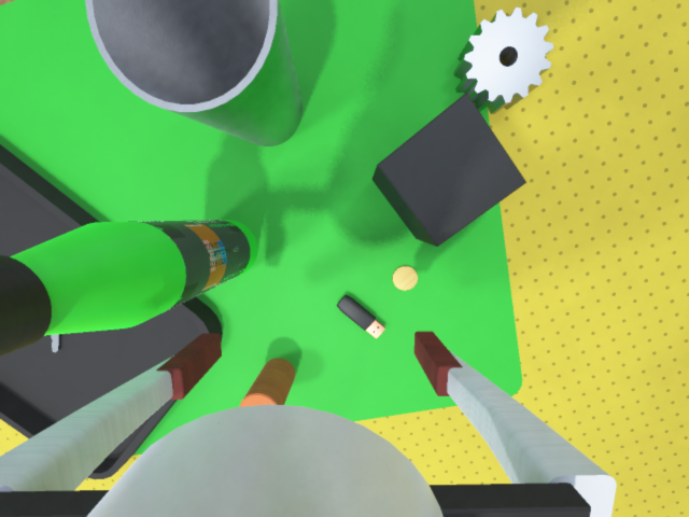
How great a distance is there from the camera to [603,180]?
0.192 metres

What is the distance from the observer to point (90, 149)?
0.209 metres

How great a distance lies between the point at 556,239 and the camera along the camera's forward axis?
20.0 cm

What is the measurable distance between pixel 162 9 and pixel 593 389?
1.308ft

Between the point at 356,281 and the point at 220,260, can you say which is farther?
the point at 356,281

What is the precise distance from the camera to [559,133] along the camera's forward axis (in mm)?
188

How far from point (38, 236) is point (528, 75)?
15.93 inches

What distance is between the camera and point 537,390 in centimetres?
22.2

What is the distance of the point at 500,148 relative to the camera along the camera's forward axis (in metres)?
0.137

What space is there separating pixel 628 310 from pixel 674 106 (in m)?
0.154

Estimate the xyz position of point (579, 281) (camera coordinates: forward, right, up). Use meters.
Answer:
(0.205, 0.191, -0.019)

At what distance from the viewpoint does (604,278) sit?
0.203 meters

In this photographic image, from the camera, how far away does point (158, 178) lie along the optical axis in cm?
21.0

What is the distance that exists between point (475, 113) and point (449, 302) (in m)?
0.140

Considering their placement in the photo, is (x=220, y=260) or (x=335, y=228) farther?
(x=335, y=228)

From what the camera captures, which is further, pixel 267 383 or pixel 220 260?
pixel 267 383

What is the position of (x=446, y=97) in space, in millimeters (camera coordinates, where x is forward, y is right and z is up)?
(188, 76, 120)
